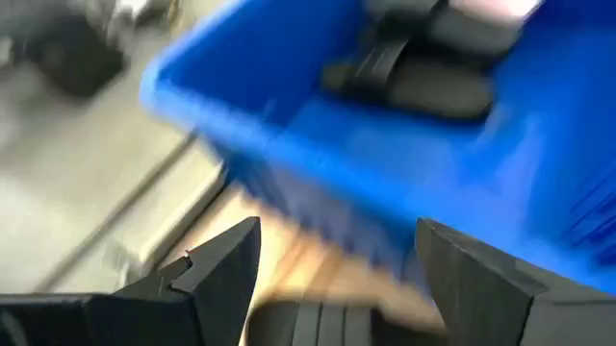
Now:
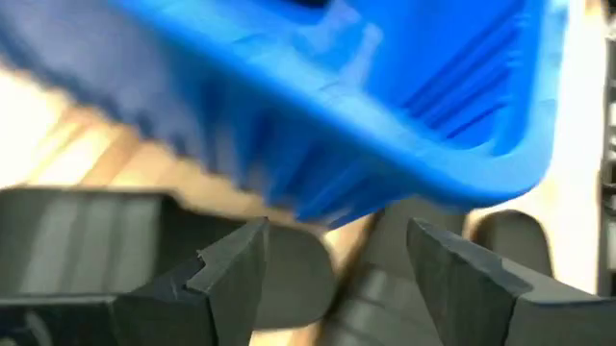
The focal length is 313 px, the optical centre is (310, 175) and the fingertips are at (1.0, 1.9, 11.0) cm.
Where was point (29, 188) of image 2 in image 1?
[277, 301]
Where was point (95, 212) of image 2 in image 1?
[323, 321]
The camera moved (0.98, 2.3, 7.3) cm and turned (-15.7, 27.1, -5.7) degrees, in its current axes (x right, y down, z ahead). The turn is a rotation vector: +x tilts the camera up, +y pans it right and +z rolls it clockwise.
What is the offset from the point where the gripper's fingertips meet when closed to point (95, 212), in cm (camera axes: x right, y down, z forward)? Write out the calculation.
Match in image 1: (323, 321)
Lens distortion: small
With the camera's turn undone = (323, 321) rotated by (15.7, -27.1, 5.7) degrees = (160, 228)
Parallax in x = 160 - 95 = 65 px
Pixels from centre = 160 - 310 = -150 px
Depth = (focal length * move right - pixels from centre * move ahead) / parallax = (313 * 0.98 - (-150) * 7.3) / 65 = (306.74 - (-1095)) / 65 = 1401.74 / 65 = 21.6 cm
Right of the camera ~ -15.1 cm
Down from the camera ~ 2.6 cm
Offset = (right, down, depth) - fingertips = (-15.1, 2.6, 21.6) - (1.0, 1.9, 11.0) = (-16.1, 0.7, 10.6) cm
Is that point where the fingertips would close? no
